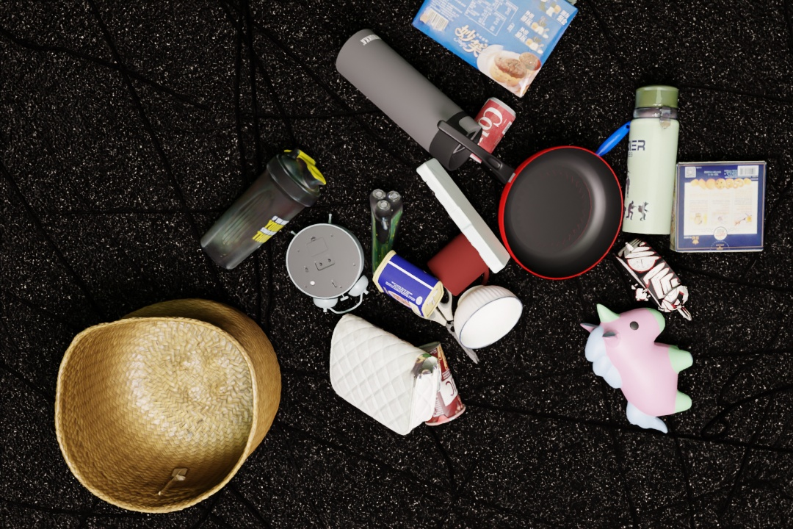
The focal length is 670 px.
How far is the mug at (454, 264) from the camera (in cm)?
110.6
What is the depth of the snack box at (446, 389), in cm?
112.4
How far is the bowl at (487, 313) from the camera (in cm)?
110.0
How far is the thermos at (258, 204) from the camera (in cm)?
108.6
